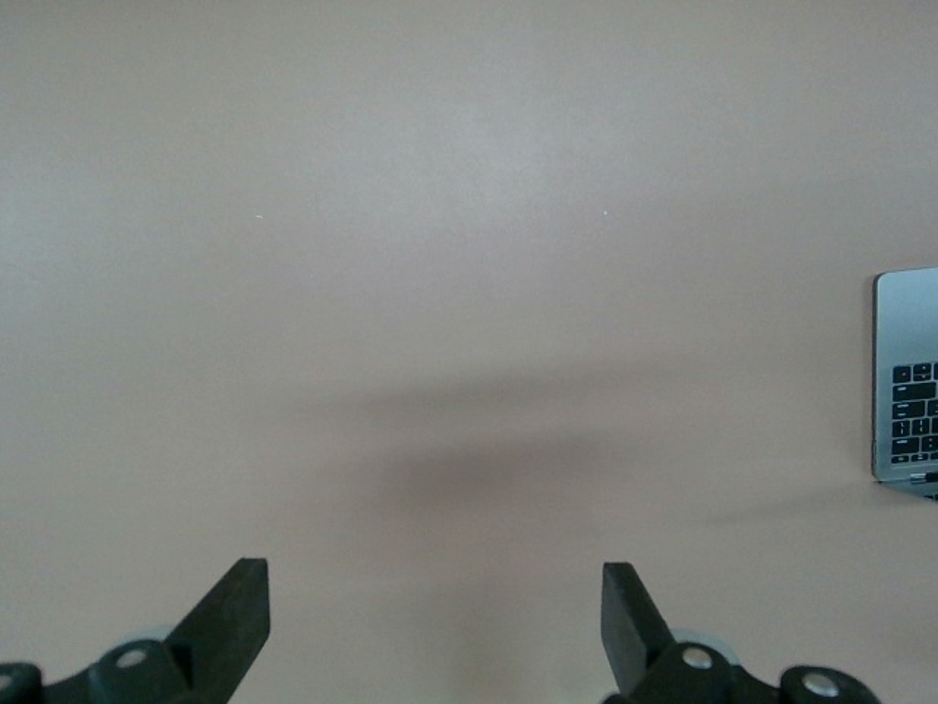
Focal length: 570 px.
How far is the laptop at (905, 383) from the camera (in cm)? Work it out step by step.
Real size ≈ 22.1 cm
Opposite edges: (905, 272), (905, 490)
Size in the image = 490 − 272 = 218 px
Distance = focal length × real size ÷ size in the image = 570 × 22.1 ÷ 218 = 57.8 cm
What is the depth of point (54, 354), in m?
0.571
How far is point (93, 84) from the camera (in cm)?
52.4
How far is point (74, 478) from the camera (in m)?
0.594
